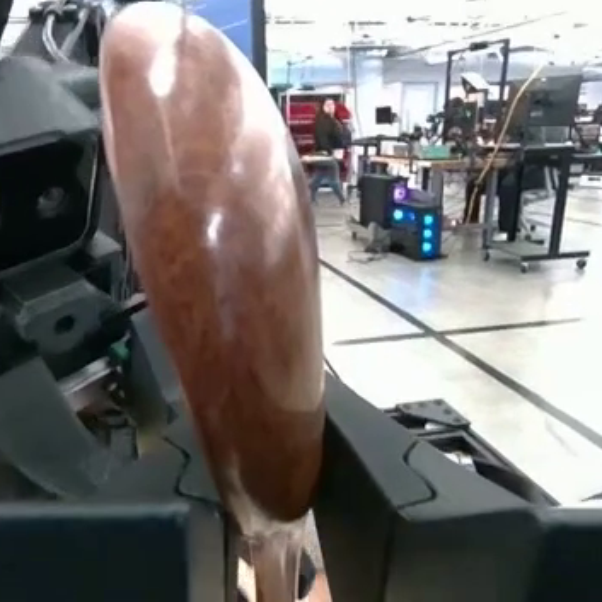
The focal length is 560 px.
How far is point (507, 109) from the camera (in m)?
4.32
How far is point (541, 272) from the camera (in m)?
4.34
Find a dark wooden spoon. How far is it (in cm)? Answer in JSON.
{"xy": [210, 183], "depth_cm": 6.1}
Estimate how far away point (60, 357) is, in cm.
16.1
